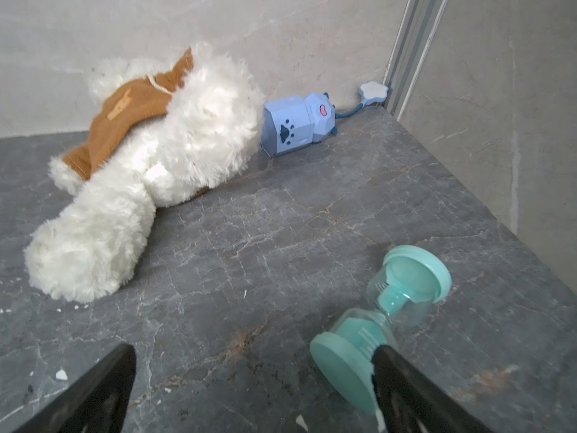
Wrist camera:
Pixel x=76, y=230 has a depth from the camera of 14.3 cm.
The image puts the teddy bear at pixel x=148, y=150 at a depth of 19.3 cm.
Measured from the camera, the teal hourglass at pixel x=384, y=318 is 15.9 cm away.
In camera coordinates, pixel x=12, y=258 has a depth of 19.5 cm.
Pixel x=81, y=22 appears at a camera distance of 29.3 cm.
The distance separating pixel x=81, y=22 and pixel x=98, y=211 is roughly 31.4 cm.
